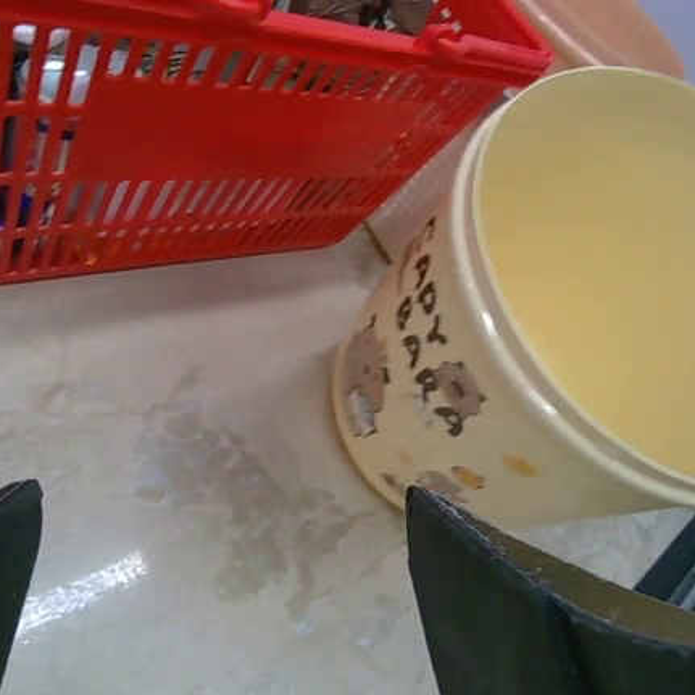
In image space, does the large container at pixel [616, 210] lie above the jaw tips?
Yep

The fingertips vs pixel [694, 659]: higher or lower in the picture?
Higher

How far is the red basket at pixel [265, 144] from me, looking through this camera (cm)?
40.6 centimeters

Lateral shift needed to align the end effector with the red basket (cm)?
1.7 centimeters to the right

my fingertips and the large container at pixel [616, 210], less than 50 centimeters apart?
Yep

